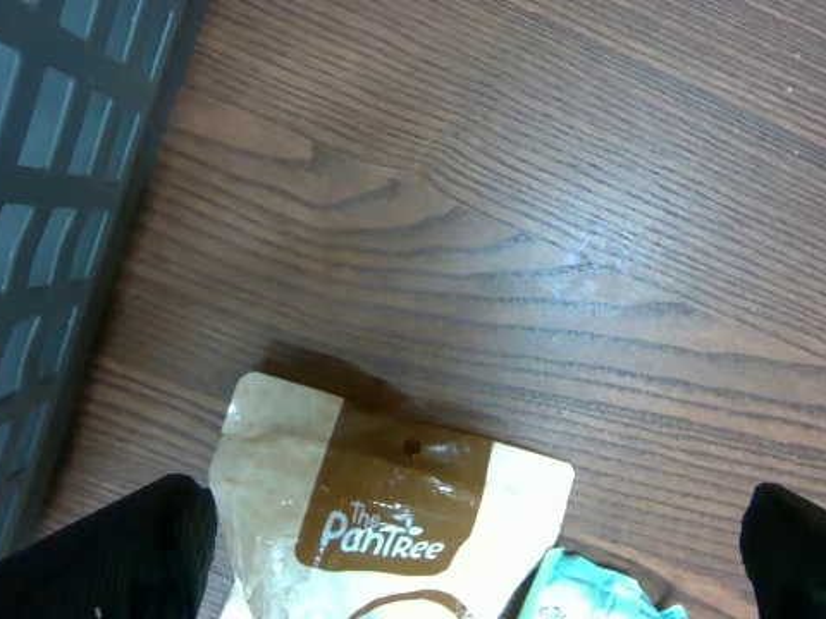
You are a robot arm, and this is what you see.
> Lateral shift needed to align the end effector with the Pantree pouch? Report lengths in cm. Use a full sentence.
In the left-right direction, the Pantree pouch is displaced from the claw by 3.2 cm left.
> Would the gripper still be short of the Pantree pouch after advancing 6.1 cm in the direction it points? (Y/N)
Y
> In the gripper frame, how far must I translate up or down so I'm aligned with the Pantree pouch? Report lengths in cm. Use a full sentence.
The up/down move of the end effector in its own frame that lines it up with the Pantree pouch is 10.3 cm down.
